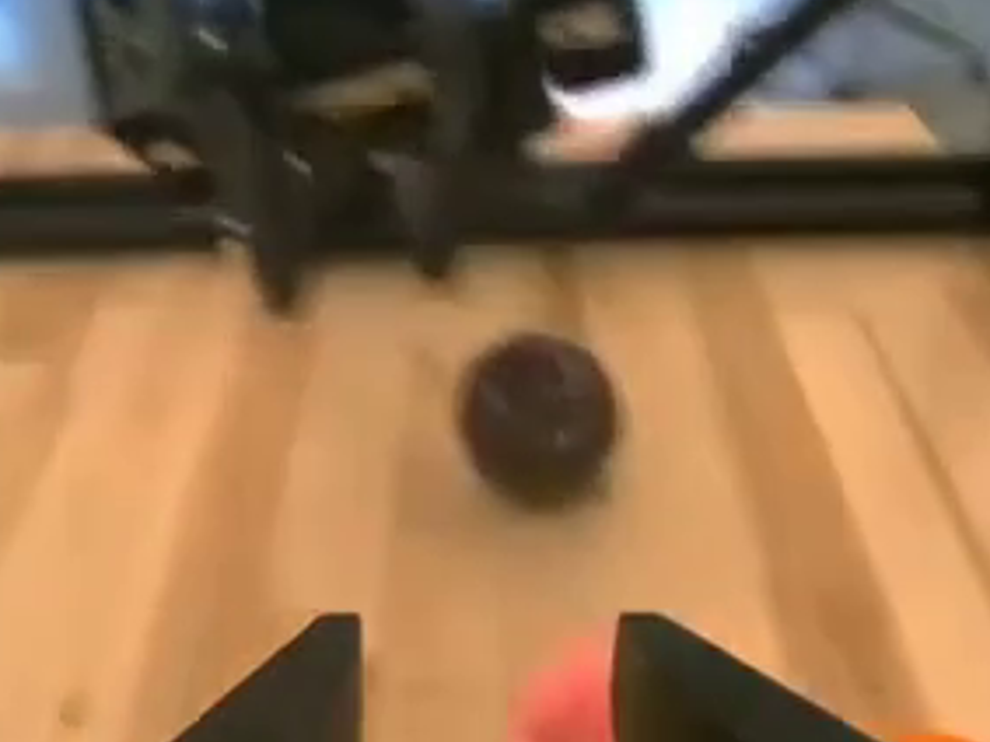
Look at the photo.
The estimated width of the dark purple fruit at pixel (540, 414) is 6.1 centimeters.
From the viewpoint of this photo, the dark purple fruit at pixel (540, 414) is 43.7 centimeters away.
